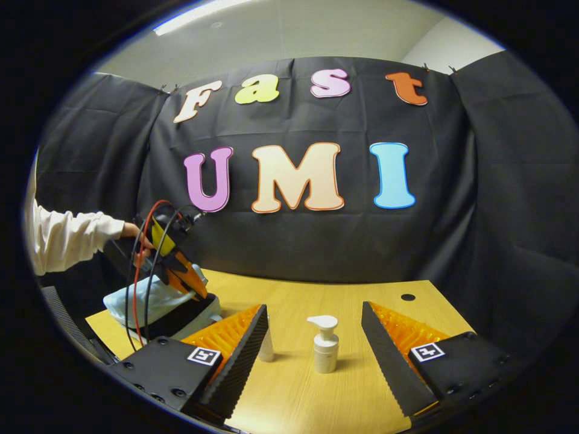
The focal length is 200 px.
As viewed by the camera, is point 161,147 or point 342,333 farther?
point 161,147

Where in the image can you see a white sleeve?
[70,238]

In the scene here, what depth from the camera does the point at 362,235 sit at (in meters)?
0.737

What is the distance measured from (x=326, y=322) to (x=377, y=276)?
0.570 metres

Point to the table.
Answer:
(350,392)

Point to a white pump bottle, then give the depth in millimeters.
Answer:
[324, 345], 270 millimeters

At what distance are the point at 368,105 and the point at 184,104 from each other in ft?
3.735

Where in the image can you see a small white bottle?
[266,348]

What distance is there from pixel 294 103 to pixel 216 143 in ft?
1.522

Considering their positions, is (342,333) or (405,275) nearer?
(342,333)

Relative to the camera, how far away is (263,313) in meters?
0.137

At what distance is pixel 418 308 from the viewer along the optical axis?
48.6 centimetres

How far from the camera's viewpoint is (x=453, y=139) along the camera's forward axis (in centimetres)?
60.7

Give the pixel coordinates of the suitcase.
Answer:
(151, 301)

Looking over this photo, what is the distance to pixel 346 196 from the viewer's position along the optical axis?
0.754 m

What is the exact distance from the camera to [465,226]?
604 millimetres

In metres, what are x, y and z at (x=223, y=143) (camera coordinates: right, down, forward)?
(-0.337, -0.413, 0.852)

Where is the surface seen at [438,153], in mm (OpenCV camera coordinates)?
(671, -347, 643)

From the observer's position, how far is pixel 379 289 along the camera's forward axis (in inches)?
26.91

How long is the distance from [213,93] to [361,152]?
1023 mm

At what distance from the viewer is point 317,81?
841 mm

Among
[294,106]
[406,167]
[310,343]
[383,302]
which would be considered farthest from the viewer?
[294,106]
